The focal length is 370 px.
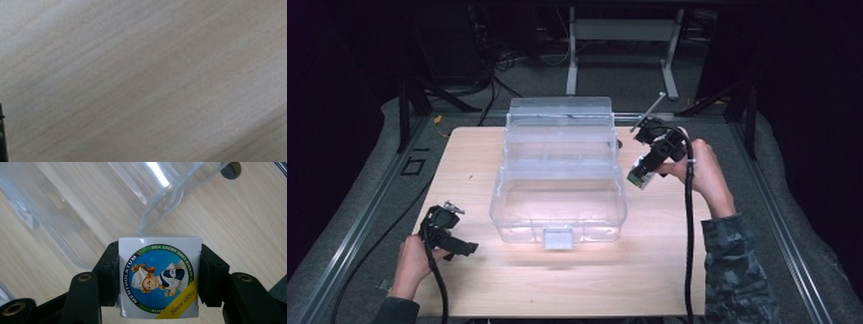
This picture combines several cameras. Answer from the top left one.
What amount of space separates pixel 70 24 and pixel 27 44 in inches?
0.64

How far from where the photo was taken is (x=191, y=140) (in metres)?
0.123

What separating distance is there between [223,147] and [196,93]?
2.0 centimetres

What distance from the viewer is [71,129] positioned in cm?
12.5

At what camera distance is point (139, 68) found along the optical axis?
127 mm

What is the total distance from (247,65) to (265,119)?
0.77 inches

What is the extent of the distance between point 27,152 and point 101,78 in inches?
1.40

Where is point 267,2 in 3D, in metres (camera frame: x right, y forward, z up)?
(0.043, 0.128, 0.027)

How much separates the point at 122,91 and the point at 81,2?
0.114 feet

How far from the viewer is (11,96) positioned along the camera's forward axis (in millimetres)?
127

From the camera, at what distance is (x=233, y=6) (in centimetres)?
12.8

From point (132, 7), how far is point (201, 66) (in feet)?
0.104

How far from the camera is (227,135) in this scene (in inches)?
4.82

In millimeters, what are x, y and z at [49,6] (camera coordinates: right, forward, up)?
(-33, 131, 26)

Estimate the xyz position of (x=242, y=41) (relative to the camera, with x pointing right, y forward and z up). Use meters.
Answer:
(0.034, 0.127, 0.014)

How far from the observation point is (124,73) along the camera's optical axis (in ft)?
0.415

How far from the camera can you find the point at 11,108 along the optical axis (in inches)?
4.97

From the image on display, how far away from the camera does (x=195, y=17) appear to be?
128 millimetres
